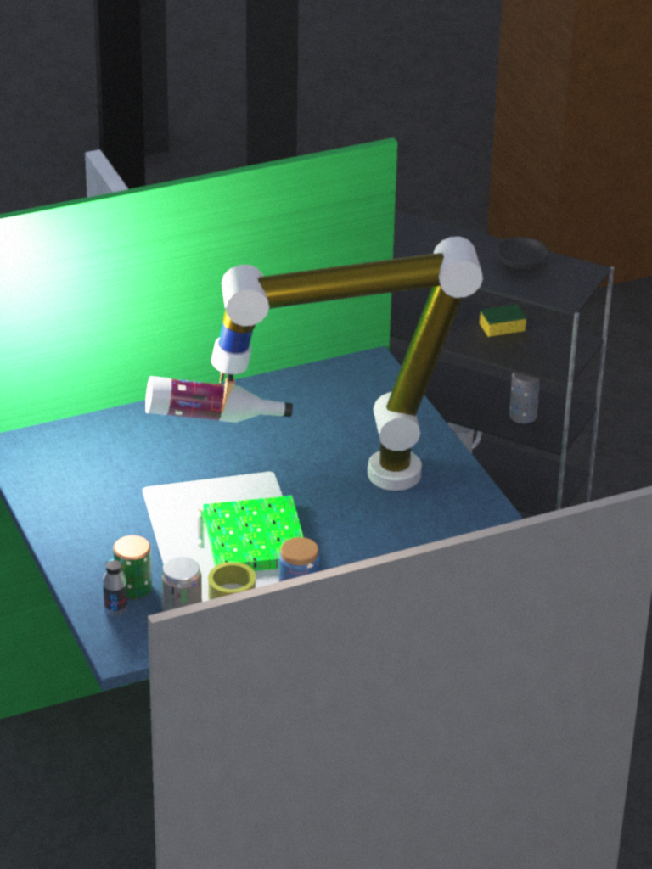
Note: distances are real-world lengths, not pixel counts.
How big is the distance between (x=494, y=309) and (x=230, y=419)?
0.964 m

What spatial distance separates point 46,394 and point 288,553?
0.820 meters

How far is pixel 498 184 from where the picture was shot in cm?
737.9

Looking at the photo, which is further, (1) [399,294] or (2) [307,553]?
(1) [399,294]

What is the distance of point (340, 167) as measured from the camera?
5.182 m

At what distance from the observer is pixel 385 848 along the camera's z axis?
4638mm

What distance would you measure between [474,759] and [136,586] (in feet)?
2.463

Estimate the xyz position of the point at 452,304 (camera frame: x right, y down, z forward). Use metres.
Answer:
(0.255, -0.264, 4.825)

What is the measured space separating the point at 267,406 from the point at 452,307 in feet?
1.450

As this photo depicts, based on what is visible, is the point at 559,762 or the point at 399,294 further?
the point at 399,294

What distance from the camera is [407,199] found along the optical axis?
7701mm

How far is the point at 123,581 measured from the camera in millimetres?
4674

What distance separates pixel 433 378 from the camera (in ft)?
19.097

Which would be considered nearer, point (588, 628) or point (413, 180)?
point (588, 628)

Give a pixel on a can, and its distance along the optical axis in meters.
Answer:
[135, 565], 4.701 meters

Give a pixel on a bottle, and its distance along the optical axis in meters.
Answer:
[208,401], 4.902 meters

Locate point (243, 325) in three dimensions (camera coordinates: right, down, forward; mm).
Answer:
(-166, -219, 4771)

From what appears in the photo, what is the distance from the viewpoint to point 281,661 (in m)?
4.239

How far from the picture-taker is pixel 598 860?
4.935m
